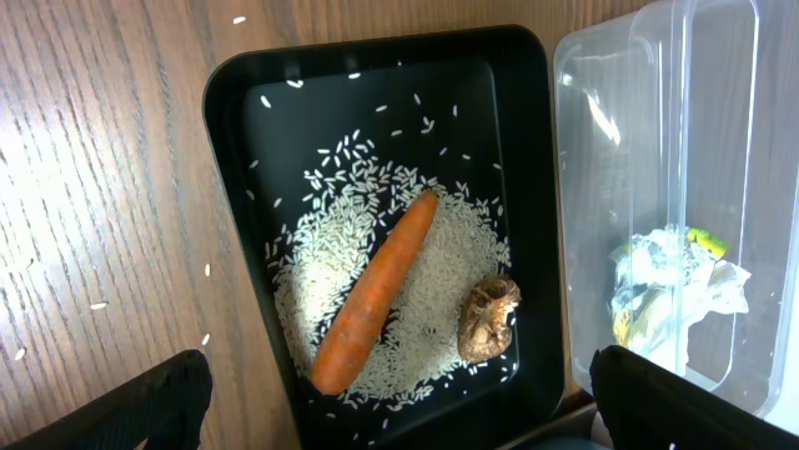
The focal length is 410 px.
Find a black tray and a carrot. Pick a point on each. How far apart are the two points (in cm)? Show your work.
Black tray: pixel (476, 69), depth ≈ 25.8 cm
Carrot: pixel (351, 338), depth ≈ 23.4 cm
Difference in the image plane ≈ 18.1 cm
Depth difference = 25.8 - 23.4 = 2.4 cm
Straight-line distance = sqrt(difference in the image plane^2 + depth difference^2) = sqrt(18.1^2 + 2.4^2) = 18.3 cm
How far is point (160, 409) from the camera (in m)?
0.076
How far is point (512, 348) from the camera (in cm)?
32.0
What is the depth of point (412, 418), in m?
0.294
